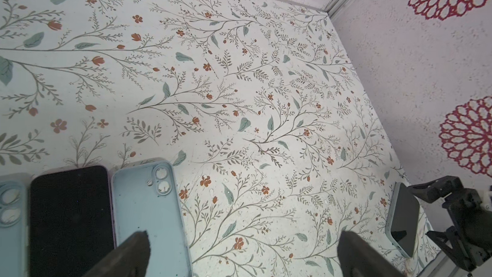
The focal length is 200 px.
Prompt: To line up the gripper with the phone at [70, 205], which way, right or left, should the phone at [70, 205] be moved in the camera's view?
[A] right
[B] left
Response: A

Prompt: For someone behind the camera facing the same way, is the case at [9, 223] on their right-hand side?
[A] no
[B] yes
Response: A

